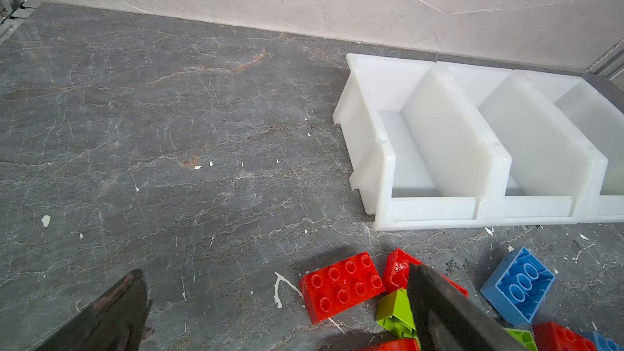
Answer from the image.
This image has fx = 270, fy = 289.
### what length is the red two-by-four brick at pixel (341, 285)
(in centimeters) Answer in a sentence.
At its longest, the red two-by-four brick at pixel (341, 285) measures roughly 7 centimeters.

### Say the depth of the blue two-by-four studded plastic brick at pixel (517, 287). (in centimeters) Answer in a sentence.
The blue two-by-four studded plastic brick at pixel (517, 287) appears at a camera distance of 24 centimeters.

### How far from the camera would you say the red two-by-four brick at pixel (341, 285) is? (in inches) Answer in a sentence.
In this image, the depth of the red two-by-four brick at pixel (341, 285) is roughly 9 inches.

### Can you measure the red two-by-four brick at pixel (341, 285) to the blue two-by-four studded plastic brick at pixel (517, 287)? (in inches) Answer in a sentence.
The Euclidean distance from the red two-by-four brick at pixel (341, 285) to the blue two-by-four studded plastic brick at pixel (517, 287) measures 7 inches.

